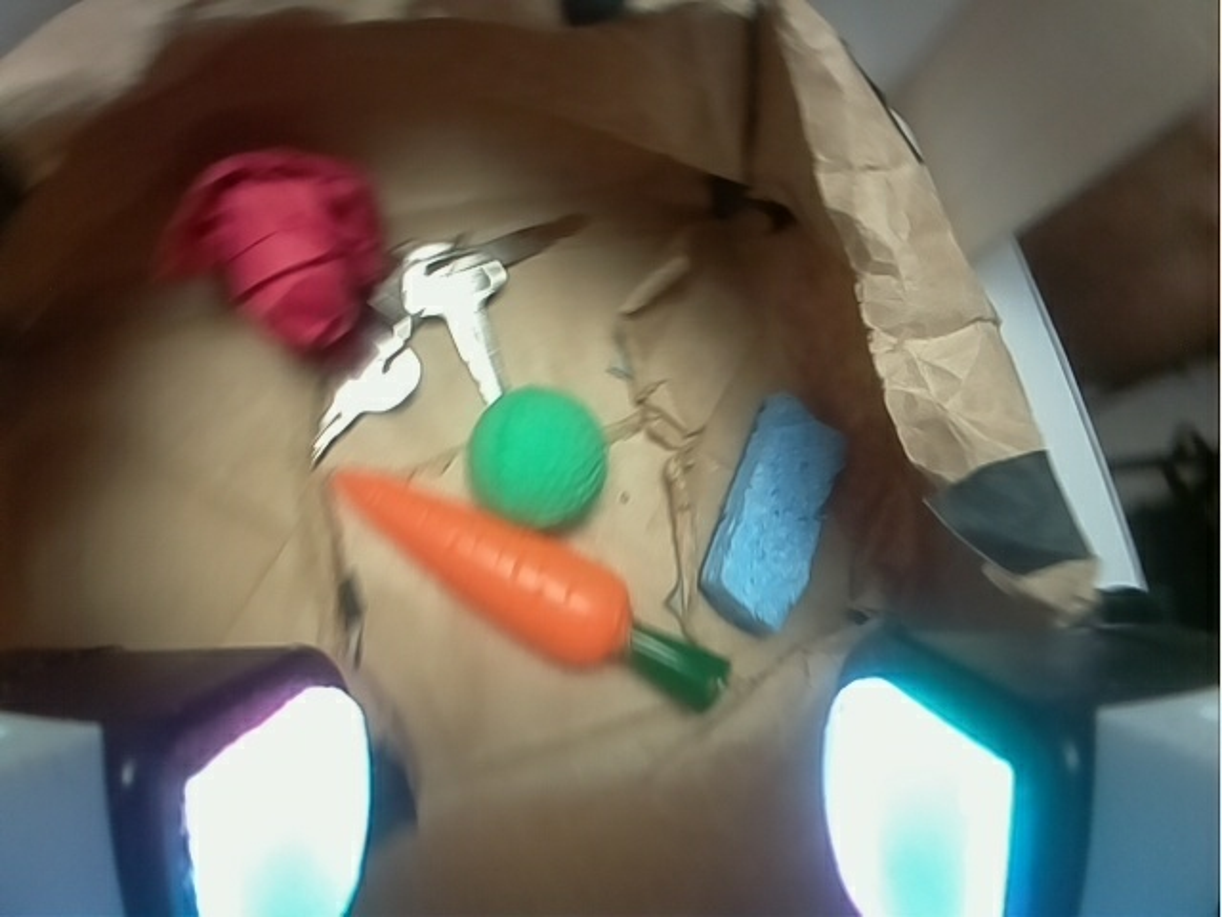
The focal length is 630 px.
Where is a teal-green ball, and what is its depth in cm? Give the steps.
Position in the image: (537, 457)
Opposite edges: (473, 435), (603, 478)
Span in pixels = √((603 - 473)² + (478 - 435)²) = 137 px
Physical span ≈ 3.9 cm
Depth = focal length · physical span / span in pixels = 630 · 3.9 / 137 = 17.9 cm
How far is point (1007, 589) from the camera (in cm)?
10.6
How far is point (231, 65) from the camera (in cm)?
14.4
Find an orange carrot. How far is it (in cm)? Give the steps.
Position in the image: (487, 562)
Opposite edges: (333, 474), (628, 642)
Span in pixels = √((628 - 333)² + (642 - 474)²) = 339 px
Physical span ≈ 10.3 cm
Depth = focal length · physical span / span in pixels = 630 · 10.3 / 339 = 19.1 cm
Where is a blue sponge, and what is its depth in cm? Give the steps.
Position in the image: (778, 512)
Opposite edges: (736, 623), (812, 415)
Span in pixels = √((812 - 736)² + (623 - 415)²) = 221 px
Physical span ≈ 7.0 cm
Depth = focal length · physical span / span in pixels = 630 · 7.0 / 221 = 20.0 cm
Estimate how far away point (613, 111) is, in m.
0.17
